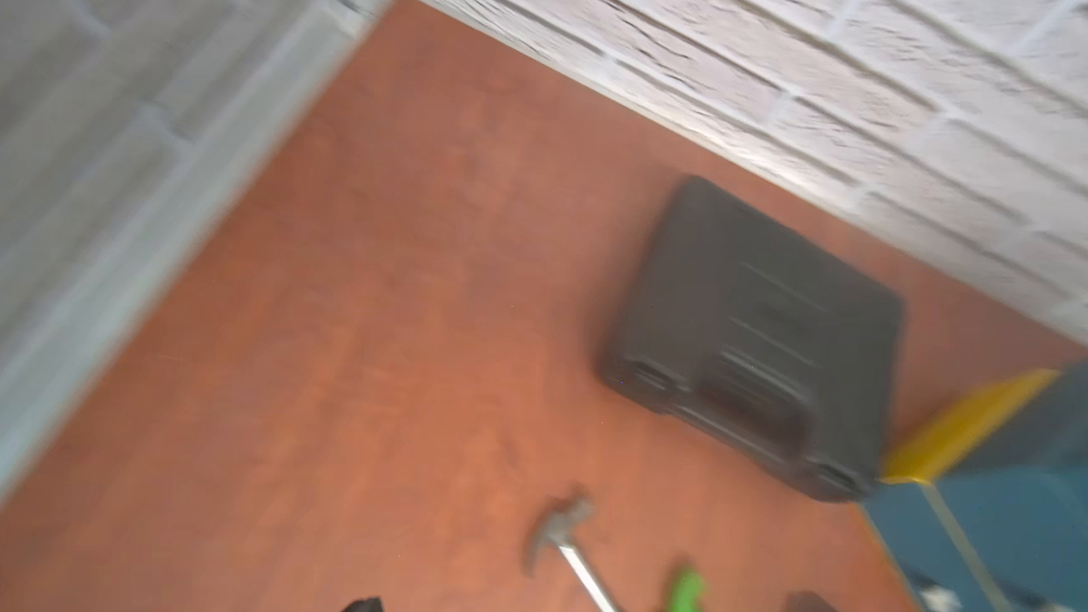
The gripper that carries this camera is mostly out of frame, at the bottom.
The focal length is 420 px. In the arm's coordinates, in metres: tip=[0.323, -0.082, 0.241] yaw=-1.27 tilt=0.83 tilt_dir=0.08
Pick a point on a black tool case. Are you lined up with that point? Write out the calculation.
Black tool case: at (754, 337)
Where the gripper would land if lowered vertically: (514, 551)
Error right in the image ≈ 0.177 m
Error up in the image ≈ 0.148 m
Image right, in the arm's axes = (cos(yaw), sin(yaw)) = (cos(-1.27), sin(-1.27)) = (0.296, -0.955)
Image up, in the arm's axes = (-sin(yaw), cos(yaw)) = (0.955, 0.296)
Move = error right × image right + error up × image up = 0.177 × (0.296, -0.955) + 0.148 × (0.955, 0.296) = (0.194, -0.125) m
Goal = tip + move = (0.323, -0.082) + (0.194, -0.125) = (0.517, -0.207) m
Distance to move = √(0.194² + (-0.125)²) = 0.231 m
Lined up (within 0.02 m)? 0.231 ≥ 0.02, so no
